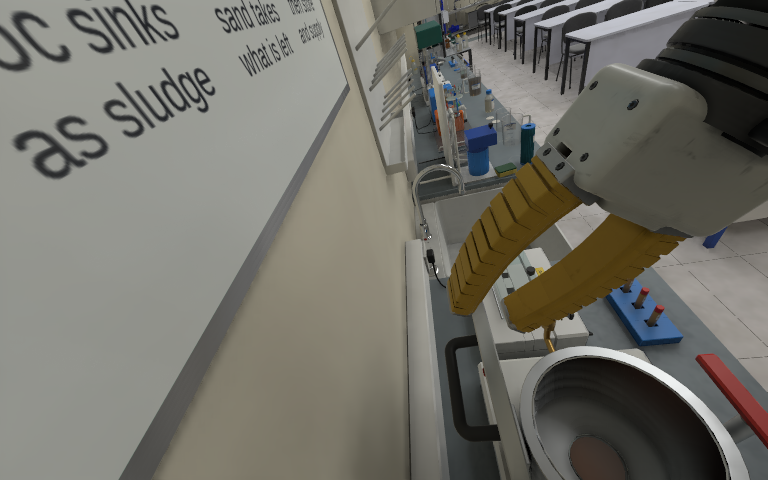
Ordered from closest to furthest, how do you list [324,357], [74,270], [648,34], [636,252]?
[74,270] → [636,252] → [324,357] → [648,34]

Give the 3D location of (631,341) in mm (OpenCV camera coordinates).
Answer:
(661, 271, 748)

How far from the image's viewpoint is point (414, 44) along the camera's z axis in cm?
395.8

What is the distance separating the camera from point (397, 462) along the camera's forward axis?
1.490 ft

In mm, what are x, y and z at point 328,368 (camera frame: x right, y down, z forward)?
(-58, 134, 291)

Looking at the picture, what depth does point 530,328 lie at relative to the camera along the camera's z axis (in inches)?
8.72

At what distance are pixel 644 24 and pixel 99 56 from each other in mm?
4866

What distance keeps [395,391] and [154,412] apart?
47.0 centimetres

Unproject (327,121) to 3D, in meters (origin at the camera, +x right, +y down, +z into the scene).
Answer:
(-0.079, -0.167, 0.394)

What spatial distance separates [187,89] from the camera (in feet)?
0.54

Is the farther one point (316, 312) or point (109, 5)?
point (316, 312)

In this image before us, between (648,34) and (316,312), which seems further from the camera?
(648,34)

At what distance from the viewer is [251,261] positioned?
191mm

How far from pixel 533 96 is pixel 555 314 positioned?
17.113 ft

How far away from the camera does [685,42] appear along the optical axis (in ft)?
0.37

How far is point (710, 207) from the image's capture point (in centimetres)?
12.9

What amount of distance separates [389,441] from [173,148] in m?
0.48

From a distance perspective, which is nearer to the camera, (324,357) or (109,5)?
(109,5)

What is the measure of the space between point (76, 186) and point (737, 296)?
255.7 centimetres

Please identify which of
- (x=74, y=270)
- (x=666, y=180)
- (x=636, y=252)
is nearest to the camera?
(x=74, y=270)

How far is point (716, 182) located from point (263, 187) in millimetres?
257

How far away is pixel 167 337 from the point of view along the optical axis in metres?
0.13

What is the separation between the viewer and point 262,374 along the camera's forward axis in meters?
0.20
